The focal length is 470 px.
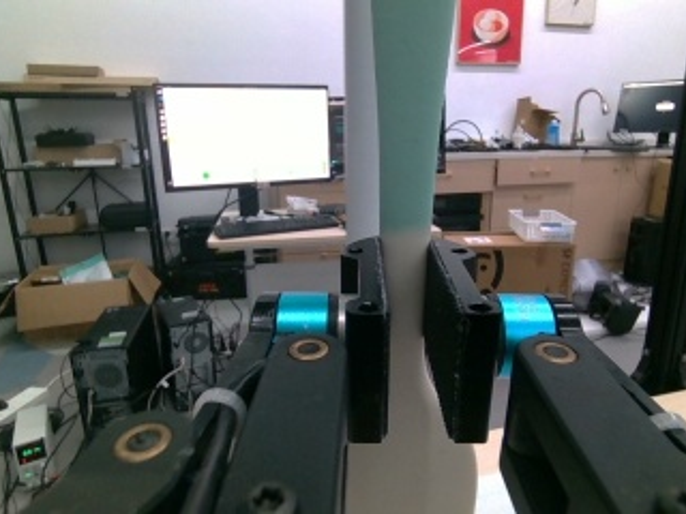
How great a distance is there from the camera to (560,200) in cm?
290.8

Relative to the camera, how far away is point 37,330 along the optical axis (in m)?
2.328

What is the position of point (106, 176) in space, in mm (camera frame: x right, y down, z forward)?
(-1478, -503, 2950)

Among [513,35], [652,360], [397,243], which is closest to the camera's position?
[397,243]

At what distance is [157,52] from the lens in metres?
2.720

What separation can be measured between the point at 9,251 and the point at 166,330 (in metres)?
1.796

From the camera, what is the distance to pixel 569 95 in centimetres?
323.7

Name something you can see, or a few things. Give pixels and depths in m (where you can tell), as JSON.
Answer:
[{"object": "utensil", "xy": [408, 127]}, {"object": "monitor", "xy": [243, 133], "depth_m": 1.689}]

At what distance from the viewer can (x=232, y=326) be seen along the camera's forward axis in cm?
245.4

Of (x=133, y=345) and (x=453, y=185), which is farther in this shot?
(x=453, y=185)

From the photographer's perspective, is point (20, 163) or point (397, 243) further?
point (20, 163)

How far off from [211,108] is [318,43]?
1.470 metres

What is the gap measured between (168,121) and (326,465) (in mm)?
1717

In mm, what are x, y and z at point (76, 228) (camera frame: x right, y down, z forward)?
(-1561, -170, 2769)

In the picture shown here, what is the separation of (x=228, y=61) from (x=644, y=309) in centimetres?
261.5

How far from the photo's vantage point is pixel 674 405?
0.596 metres

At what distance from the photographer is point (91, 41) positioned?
104.53 inches

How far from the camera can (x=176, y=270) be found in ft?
9.335
